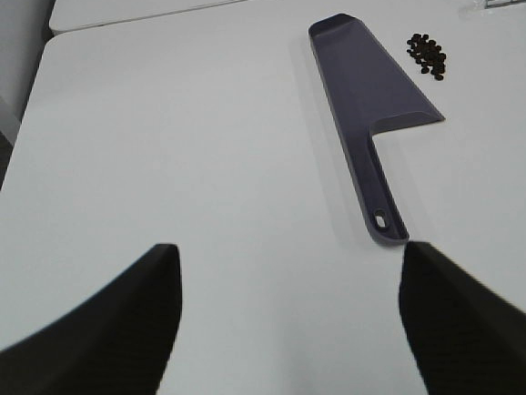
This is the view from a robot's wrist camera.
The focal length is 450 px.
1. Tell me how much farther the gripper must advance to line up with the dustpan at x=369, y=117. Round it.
39 cm
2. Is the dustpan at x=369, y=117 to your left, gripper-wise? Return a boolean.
false
